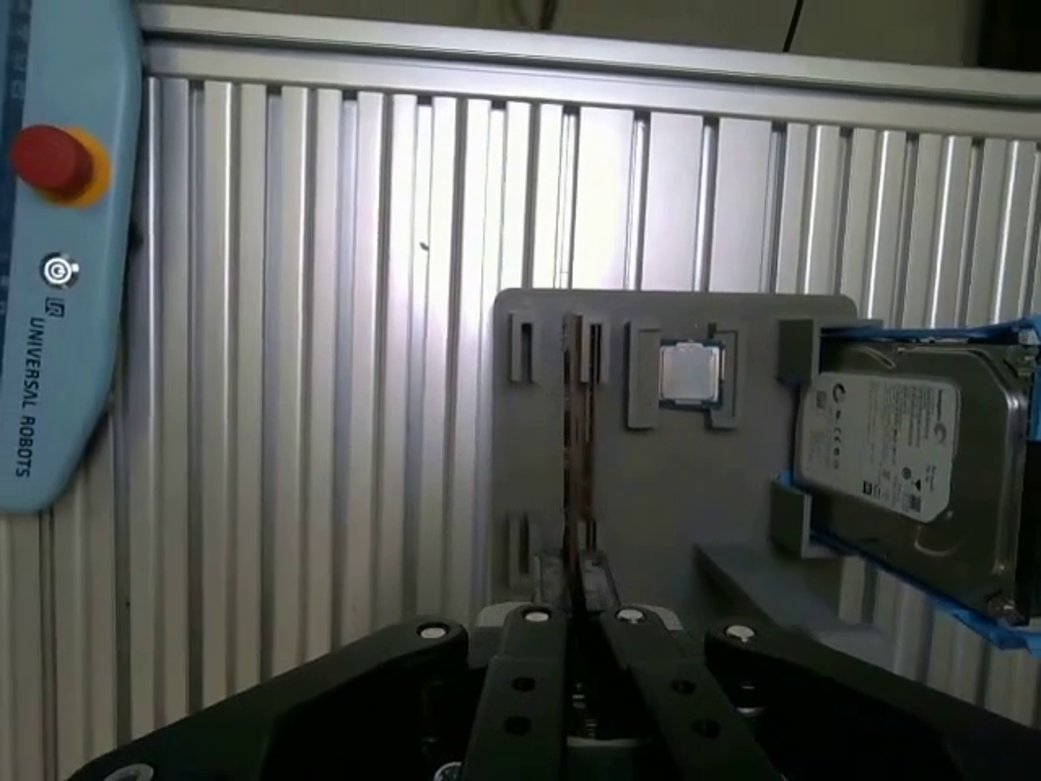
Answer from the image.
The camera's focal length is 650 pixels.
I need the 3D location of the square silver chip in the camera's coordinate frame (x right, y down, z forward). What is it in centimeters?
9.1, -1.8, 34.4

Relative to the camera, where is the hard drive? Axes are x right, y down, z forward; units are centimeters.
16.1, 2.3, 26.0

